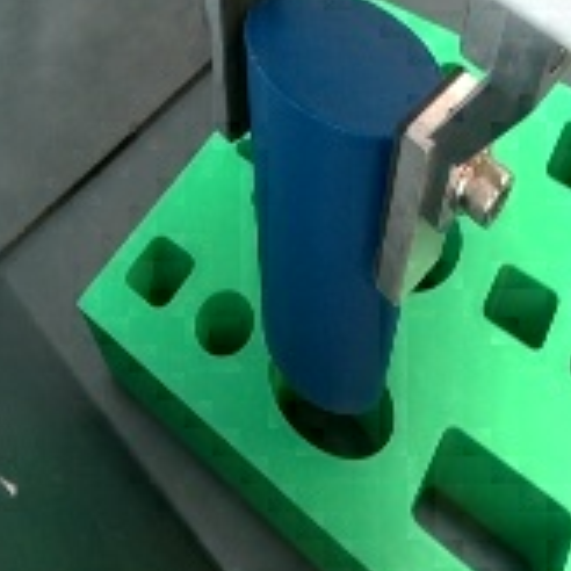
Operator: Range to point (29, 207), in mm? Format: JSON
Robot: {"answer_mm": 336}
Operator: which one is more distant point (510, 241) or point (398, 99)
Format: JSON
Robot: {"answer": "point (510, 241)"}
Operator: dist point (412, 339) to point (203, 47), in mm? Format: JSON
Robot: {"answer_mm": 245}
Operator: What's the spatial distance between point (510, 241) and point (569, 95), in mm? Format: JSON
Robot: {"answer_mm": 91}
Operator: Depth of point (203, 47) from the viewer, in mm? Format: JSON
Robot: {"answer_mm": 394}
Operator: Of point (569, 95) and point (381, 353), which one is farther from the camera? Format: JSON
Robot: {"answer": "point (569, 95)"}
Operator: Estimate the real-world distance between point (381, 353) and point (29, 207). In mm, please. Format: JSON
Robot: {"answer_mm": 254}
